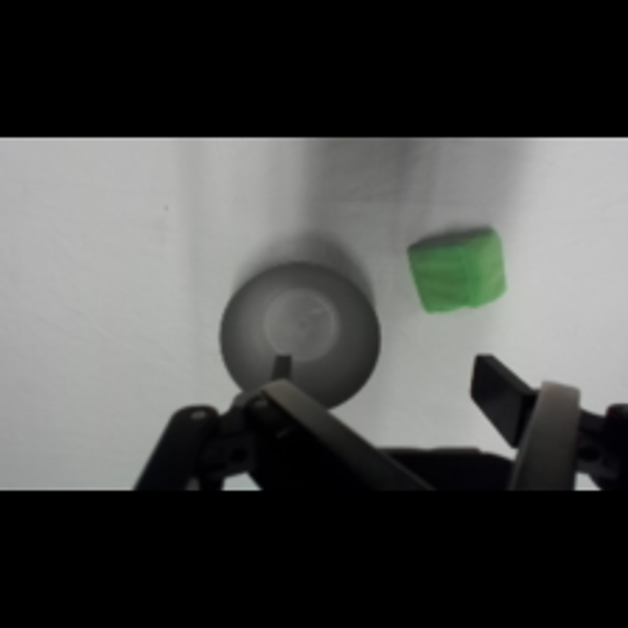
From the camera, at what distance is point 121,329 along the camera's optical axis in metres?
0.438

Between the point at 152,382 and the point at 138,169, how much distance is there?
26.8 centimetres

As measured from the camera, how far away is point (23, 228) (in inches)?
15.96

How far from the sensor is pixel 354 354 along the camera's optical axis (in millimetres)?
419

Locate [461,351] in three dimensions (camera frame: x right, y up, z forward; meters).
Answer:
(0.191, -0.044, 0.445)

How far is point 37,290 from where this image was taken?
42.6 centimetres

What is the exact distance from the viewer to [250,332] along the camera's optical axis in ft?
1.378

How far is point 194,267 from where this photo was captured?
416mm

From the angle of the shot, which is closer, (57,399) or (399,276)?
(399,276)

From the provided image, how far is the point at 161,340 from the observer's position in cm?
44.2

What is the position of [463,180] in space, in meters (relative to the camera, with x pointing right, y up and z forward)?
(0.170, 0.158, 0.388)

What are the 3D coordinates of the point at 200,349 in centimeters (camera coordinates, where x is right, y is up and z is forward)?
(-15.1, -4.1, 44.5)

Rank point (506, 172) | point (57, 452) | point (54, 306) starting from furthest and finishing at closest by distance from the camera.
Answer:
point (57, 452), point (54, 306), point (506, 172)

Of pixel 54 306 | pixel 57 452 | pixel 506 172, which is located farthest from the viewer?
pixel 57 452

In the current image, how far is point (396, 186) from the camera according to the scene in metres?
0.390

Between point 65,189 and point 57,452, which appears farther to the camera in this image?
point 57,452

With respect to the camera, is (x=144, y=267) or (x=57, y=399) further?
(x=57, y=399)

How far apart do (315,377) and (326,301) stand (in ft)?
0.328

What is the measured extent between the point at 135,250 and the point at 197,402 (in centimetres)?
21.3

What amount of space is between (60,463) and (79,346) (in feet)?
0.645

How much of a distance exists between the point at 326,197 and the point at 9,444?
1.852ft

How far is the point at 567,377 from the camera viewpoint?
45.3 centimetres

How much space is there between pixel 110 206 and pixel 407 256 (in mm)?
355
